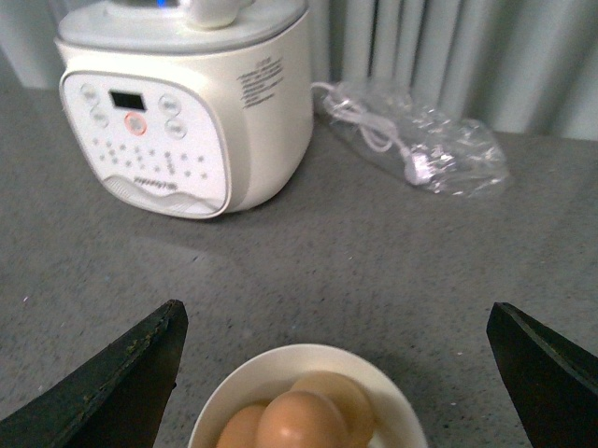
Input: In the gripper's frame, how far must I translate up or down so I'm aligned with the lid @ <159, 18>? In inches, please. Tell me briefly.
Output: It's 2.7 in up in the gripper's frame.
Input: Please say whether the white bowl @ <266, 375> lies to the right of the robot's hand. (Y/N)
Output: N
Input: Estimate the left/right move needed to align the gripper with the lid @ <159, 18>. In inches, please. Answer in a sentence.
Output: Seen from the wrist camera, the lid @ <159, 18> is offset from the fingertips by 4.7 in to the left.
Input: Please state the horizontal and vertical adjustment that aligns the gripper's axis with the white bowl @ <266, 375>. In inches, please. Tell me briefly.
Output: Go 1.1 in to the left and 4.5 in down.
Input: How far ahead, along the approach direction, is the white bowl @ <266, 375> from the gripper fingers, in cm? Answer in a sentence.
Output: Projected onto the approach axis, the distance from the fingertips to the white bowl @ <266, 375> comes to 6.9 cm.
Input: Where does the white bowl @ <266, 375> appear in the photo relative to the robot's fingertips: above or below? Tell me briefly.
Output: In the photo, the white bowl @ <266, 375> is below the robot's fingertips.
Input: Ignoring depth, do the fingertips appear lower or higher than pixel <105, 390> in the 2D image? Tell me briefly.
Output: The fingertips are higher in the 2D image.
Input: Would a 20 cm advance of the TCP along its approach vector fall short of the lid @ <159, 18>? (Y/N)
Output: Y
